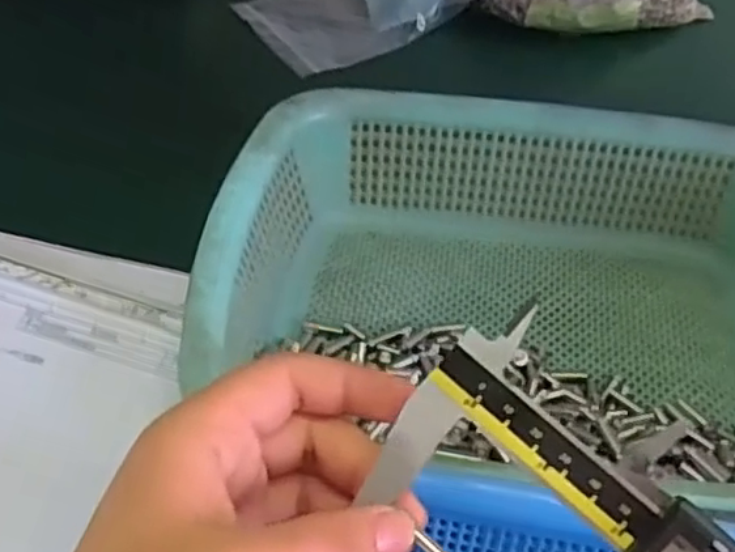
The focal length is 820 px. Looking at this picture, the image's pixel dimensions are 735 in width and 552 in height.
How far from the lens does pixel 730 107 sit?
0.654 m

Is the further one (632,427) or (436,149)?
(436,149)

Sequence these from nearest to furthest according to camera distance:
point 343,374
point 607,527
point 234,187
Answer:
1. point 607,527
2. point 343,374
3. point 234,187

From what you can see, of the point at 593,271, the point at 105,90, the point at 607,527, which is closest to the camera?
the point at 607,527

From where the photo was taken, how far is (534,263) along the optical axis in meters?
0.469

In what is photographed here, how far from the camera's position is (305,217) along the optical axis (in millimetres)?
463

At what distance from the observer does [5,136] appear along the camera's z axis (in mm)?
1105

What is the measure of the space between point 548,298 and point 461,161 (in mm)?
93

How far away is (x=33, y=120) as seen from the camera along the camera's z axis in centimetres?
111.4

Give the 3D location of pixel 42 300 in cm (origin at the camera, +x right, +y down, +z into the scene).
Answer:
(-14.9, 1.2, 38.4)

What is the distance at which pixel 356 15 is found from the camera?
0.676 metres

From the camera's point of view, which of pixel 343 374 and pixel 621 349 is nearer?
pixel 343 374

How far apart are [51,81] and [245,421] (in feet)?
3.221

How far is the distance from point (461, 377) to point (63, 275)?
266 millimetres

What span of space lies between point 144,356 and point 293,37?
36.6cm

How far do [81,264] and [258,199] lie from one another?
0.110 meters

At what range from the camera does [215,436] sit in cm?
21.6

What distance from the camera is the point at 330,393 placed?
0.239m

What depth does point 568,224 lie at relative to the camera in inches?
19.06

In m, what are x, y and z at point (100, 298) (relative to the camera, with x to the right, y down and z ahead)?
(-0.130, 0.012, 0.407)

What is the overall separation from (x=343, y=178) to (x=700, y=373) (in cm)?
21.8

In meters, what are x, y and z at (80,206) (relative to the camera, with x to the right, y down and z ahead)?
(-0.406, -0.098, 1.191)

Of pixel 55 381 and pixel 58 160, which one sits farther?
pixel 58 160
